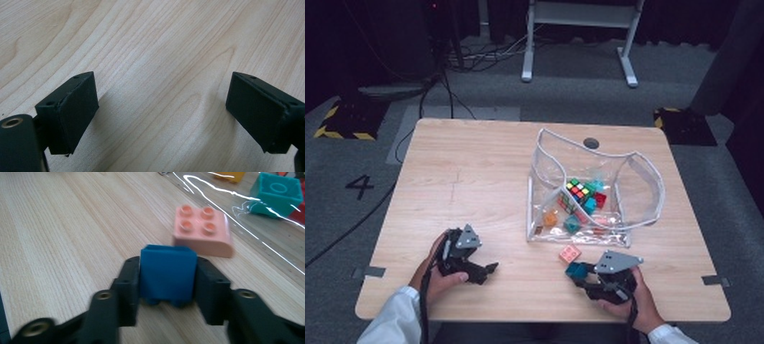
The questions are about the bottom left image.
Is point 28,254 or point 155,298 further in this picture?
point 28,254

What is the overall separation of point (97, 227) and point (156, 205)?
6.0 centimetres

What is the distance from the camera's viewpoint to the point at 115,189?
0.545ft

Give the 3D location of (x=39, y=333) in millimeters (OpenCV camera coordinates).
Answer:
(-38, 25, 52)

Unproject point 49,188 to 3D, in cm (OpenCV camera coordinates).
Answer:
(-11.1, -7.6, 16.8)

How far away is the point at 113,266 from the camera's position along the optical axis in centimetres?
11.8

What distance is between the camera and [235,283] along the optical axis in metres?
0.11

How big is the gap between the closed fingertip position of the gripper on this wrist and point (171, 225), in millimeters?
47

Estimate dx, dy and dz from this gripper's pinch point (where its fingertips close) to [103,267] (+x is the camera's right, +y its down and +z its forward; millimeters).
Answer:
(-46, -1, 5)

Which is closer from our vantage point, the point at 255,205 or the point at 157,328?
the point at 157,328

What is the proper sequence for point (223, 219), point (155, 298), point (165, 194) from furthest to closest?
point (165, 194), point (223, 219), point (155, 298)

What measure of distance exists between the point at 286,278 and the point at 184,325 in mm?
82

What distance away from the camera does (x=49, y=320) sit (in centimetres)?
5.7

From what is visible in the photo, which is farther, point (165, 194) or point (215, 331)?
point (165, 194)

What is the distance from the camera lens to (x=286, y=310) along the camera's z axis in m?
0.10

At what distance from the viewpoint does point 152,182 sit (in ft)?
0.56

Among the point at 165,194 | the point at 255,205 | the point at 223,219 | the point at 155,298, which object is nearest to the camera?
the point at 155,298

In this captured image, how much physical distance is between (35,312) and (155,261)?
3.42 inches

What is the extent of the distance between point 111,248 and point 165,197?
77 millimetres

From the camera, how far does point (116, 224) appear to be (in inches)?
5.49

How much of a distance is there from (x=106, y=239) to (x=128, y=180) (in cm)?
8.3

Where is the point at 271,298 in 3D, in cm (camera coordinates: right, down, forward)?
(8.0, 2.7, 10.4)

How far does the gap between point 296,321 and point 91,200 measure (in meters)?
0.19

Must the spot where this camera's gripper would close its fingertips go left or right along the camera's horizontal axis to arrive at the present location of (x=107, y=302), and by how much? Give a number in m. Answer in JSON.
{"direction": "left", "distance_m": 0.027}

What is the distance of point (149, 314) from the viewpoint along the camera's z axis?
0.327ft

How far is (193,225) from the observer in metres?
0.11

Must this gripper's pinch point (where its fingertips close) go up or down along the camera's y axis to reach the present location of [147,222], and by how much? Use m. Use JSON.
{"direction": "up", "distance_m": 0.041}
